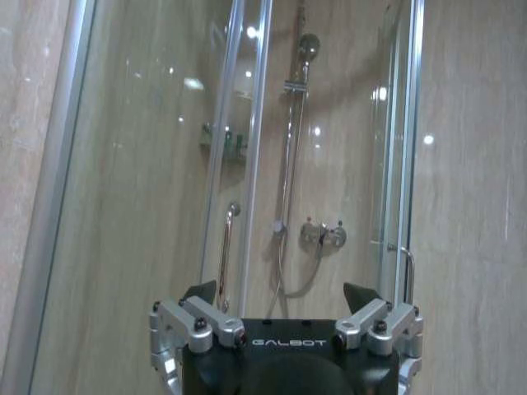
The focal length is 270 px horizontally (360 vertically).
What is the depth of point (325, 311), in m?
1.104
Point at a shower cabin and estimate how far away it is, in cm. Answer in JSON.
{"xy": [165, 123], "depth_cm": 77.7}
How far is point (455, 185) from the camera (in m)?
1.089
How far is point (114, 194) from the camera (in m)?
0.717
